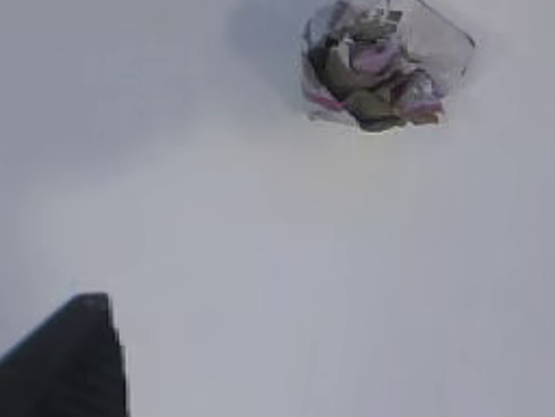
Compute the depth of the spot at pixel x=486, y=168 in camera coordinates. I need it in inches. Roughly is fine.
12
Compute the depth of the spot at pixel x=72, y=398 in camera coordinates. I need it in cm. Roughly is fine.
10
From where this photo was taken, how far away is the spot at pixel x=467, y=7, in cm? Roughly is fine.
31
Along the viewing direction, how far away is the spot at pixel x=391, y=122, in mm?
276
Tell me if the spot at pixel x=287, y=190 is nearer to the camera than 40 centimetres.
yep
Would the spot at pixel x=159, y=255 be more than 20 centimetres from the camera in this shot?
yep
